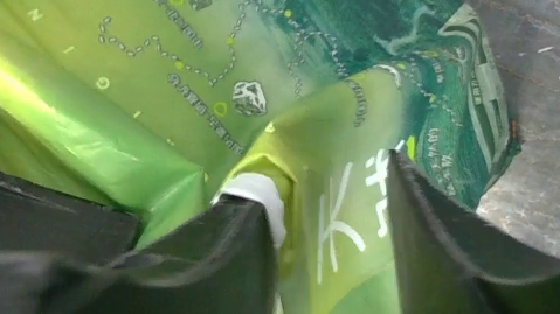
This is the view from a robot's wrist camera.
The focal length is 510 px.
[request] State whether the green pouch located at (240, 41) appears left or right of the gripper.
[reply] left
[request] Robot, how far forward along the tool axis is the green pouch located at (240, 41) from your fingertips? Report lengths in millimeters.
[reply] 53 millimeters
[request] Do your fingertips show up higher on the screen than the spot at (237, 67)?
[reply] no
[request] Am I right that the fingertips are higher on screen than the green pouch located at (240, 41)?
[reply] no
